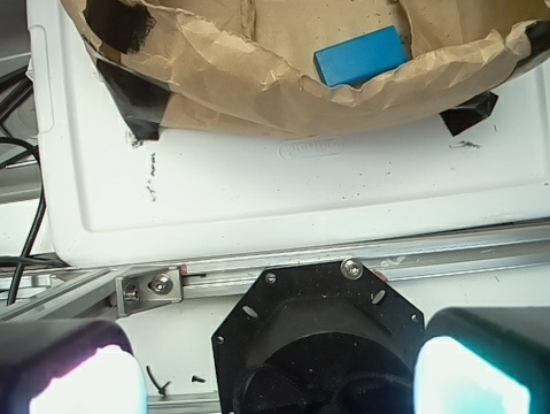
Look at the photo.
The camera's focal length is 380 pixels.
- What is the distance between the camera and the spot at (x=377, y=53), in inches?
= 10.1
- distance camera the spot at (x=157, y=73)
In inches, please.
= 6.3
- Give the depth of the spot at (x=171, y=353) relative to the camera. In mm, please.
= 277
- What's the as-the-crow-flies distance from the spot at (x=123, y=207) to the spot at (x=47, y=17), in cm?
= 16.2
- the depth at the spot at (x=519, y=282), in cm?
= 28.2
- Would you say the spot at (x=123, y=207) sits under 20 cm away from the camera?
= no
